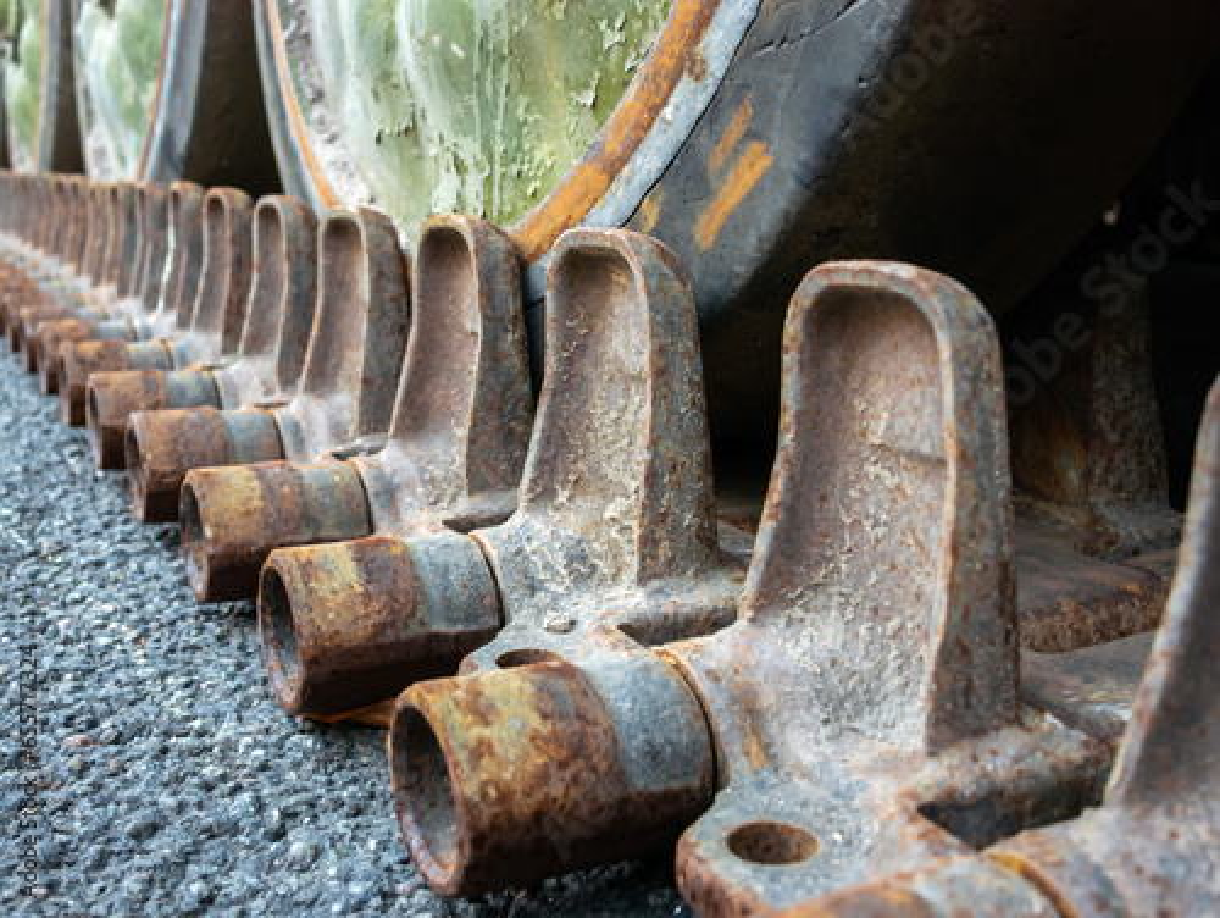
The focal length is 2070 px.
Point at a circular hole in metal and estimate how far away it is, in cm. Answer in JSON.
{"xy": [423, 792], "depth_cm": 49.8}
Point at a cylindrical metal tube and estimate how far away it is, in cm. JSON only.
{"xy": [545, 770], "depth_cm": 47.0}
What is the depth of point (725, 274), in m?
0.610
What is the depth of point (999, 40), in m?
0.531
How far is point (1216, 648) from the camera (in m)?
0.417
